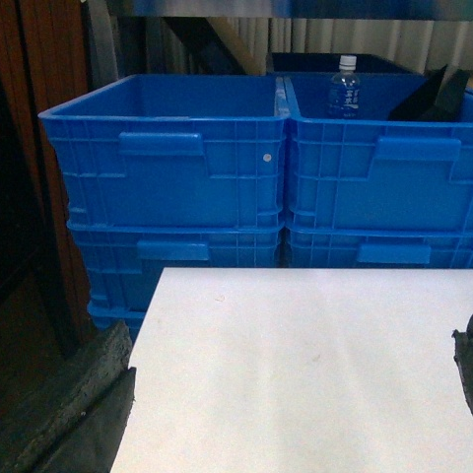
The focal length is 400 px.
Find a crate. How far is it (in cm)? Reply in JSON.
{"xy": [157, 150], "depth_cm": 49.0}
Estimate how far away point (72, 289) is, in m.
1.07
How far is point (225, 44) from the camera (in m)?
1.25
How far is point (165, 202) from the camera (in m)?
0.54
